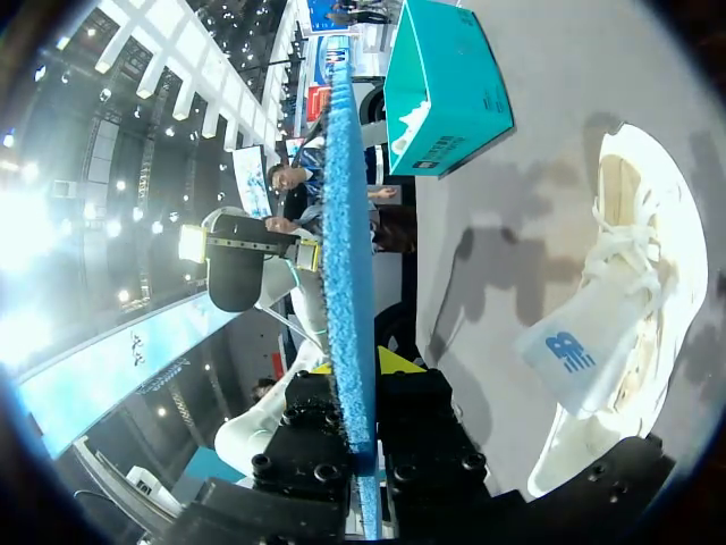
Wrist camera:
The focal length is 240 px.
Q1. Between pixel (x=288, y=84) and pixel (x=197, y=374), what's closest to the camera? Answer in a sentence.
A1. In this photo, of pixel (x=288, y=84) and pixel (x=197, y=374), the one closer to the camera is pixel (x=197, y=374).

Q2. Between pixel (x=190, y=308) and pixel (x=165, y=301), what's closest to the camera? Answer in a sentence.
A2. In this photo, of pixel (x=190, y=308) and pixel (x=165, y=301), the one closer to the camera is pixel (x=165, y=301).

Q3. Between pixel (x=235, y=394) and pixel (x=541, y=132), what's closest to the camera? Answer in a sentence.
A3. In this photo, of pixel (x=235, y=394) and pixel (x=541, y=132), the one closer to the camera is pixel (x=541, y=132).

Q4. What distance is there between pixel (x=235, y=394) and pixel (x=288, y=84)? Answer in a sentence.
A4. distance from pixel (x=235, y=394) to pixel (x=288, y=84) is roughly 9.80m

